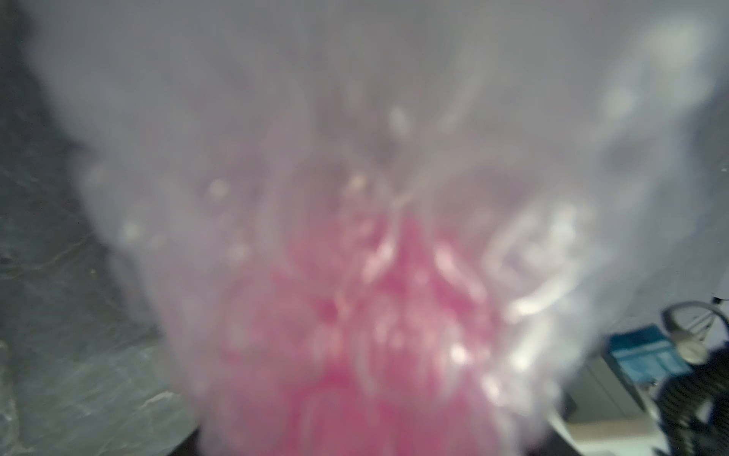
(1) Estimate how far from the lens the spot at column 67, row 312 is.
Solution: 9 cm
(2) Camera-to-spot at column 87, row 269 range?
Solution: 8 cm
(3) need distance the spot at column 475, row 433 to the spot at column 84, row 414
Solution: 14 cm
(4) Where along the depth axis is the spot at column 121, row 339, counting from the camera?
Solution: 9 cm
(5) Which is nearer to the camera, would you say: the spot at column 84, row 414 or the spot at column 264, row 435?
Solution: The spot at column 264, row 435
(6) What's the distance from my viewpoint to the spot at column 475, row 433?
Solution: 8 cm
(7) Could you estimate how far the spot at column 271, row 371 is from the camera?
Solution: 11 cm
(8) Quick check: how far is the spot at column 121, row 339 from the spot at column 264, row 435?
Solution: 7 cm
